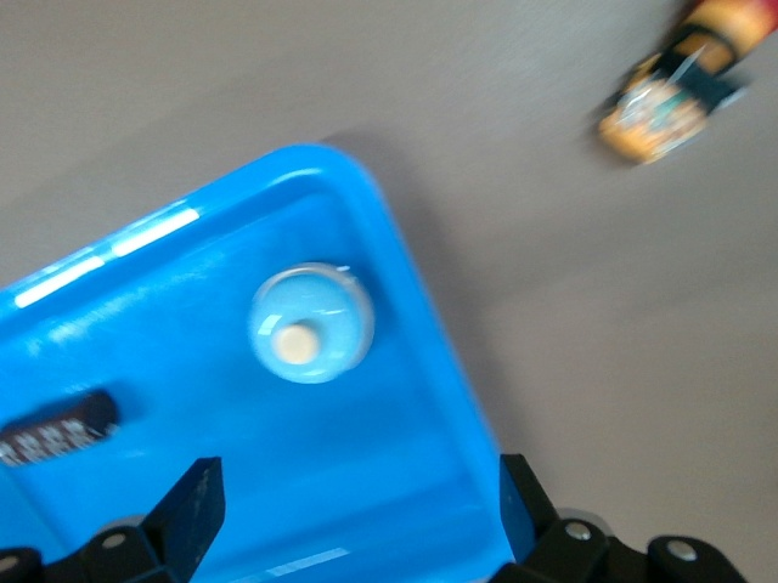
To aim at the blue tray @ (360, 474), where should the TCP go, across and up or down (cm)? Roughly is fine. You'd go 1 cm to the left and 7 cm down.
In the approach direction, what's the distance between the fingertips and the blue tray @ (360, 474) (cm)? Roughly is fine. 12 cm along the approach axis.
